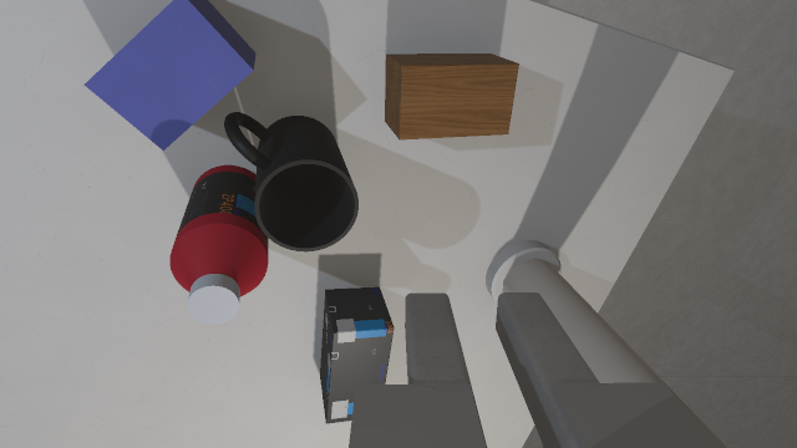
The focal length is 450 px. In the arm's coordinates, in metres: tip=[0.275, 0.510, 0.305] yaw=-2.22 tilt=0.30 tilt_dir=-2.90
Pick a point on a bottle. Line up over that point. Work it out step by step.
Bottle: at (219, 244)
Spot straight below the gripper: (337, 89)
Offset right in the image: about -0.098 m
Offset up in the image: about -0.069 m
Image right, in the arm's axes = (cos(yaw), sin(yaw)) = (cos(-2.22), sin(-2.22)) = (-0.605, -0.797)
Image up, in the arm's axes = (-sin(yaw), cos(yaw)) = (0.797, -0.605)
Move = offset right * image right + offset up * image up = -0.098 * (-0.605, -0.797) + (-0.069) * (0.797, -0.605) = (0.004, 0.120) m
Target = tip + move = (0.275, 0.510) + (0.004, 0.120) = (0.279, 0.630) m
Length of the move = sqrt(0.004^2 + 0.120^2) = 0.120 m
Already lined up (within 0.02 m)? 0.120 >= 0.02, so no
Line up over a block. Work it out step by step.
Block: at (448, 95)
Spot straight below the gripper: (337, 89)
Offset right in the image: about 0.082 m
Offset up in the image: about 0.003 m
Image right, in the arm's axes = (cos(yaw), sin(yaw)) = (cos(-2.22), sin(-2.22)) = (-0.605, -0.797)
Image up, in the arm's axes = (-sin(yaw), cos(yaw)) = (0.797, -0.605)
Move = offset right * image right + offset up * image up = 0.082 * (-0.605, -0.797) + 0.003 * (0.797, -0.605) = (-0.047, -0.067) m
Target = tip + move = (0.275, 0.510) + (-0.047, -0.067) = (0.228, 0.443) m
Length of the move = sqrt((-0.047)^2 + (-0.067)^2) = 0.082 m
Already lined up (within 0.02 m)? 0.082 >= 0.02, so no
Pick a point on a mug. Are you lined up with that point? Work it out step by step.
Mug: at (300, 191)
Spot straight below the gripper: (337, 89)
Offset right in the image: about -0.041 m
Offset up in the image: about -0.089 m
Image right, in the arm's axes = (cos(yaw), sin(yaw)) = (cos(-2.22), sin(-2.22)) = (-0.605, -0.797)
Image up, in the arm's axes = (-sin(yaw), cos(yaw)) = (0.797, -0.605)
Move = offset right * image right + offset up * image up = -0.041 * (-0.605, -0.797) + (-0.089) * (0.797, -0.605) = (-0.046, 0.087) m
Target = tip + move = (0.275, 0.510) + (-0.046, 0.087) = (0.229, 0.597) m
Length of the move = sqrt((-0.046)^2 + 0.087^2) = 0.098 m
Lined up (within 0.02 m)? 0.098 >= 0.02, so no
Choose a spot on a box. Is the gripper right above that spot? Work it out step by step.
Box: at (353, 347)
Spot straight below the gripper: (337, 89)
Offset right in the image: about -0.008 m, ignoring height (the point only appears right of the landing spot because of the viewpoint)
Offset up in the image: about -0.234 m
Image right, in the arm's axes = (cos(yaw), sin(yaw)) = (cos(-2.22), sin(-2.22)) = (-0.605, -0.797)
Image up, in the arm's axes = (-sin(yaw), cos(yaw)) = (0.797, -0.605)
Move = offset right * image right + offset up * image up = -0.008 * (-0.605, -0.797) + (-0.234) * (0.797, -0.605) = (-0.182, 0.148) m
Target = tip + move = (0.275, 0.510) + (-0.182, 0.148) = (0.093, 0.658) m
Length of the move = sqrt((-0.182)^2 + 0.148^2) = 0.235 m
Lined up (within 0.02 m)? 0.235 >= 0.02, so no
